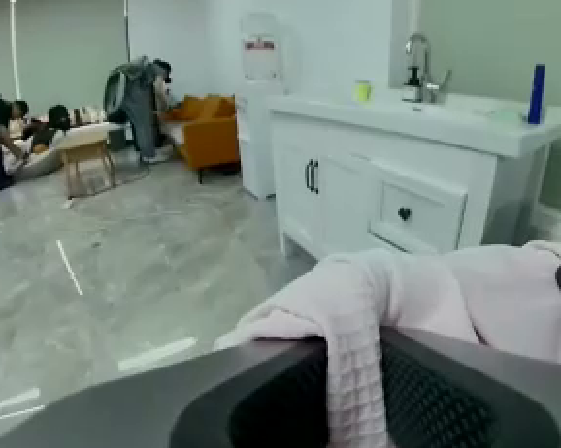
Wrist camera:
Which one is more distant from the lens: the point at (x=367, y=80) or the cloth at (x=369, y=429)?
point at (x=367, y=80)
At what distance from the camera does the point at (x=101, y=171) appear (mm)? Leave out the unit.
3286
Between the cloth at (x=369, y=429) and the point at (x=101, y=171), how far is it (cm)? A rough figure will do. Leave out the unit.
388
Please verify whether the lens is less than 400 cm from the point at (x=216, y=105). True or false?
True
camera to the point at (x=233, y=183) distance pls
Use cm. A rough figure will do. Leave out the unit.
259
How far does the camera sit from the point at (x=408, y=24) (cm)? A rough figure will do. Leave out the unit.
106
